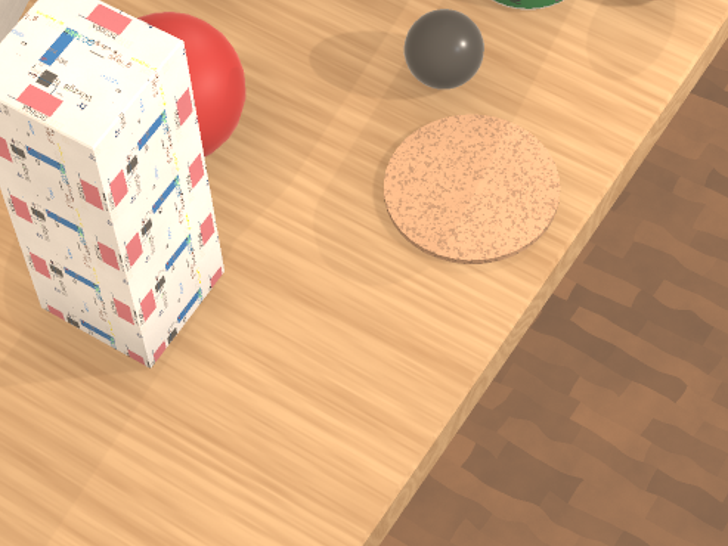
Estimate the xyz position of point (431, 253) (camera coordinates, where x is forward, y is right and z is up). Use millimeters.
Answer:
(981, 35, 10)

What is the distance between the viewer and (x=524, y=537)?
1.826 m

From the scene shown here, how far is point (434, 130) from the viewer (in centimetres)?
102.0

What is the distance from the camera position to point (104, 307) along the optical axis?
92.4 cm

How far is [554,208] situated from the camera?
992 millimetres

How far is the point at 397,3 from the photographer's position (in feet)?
3.513

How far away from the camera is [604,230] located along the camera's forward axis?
6.571 feet

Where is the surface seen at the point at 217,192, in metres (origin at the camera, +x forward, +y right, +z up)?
(1.008, -0.077, 0.043)

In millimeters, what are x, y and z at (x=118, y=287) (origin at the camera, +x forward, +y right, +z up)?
(892, -115, -7)

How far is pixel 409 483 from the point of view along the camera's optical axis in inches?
36.49

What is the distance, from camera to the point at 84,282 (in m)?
0.912

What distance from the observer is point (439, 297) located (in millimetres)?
971
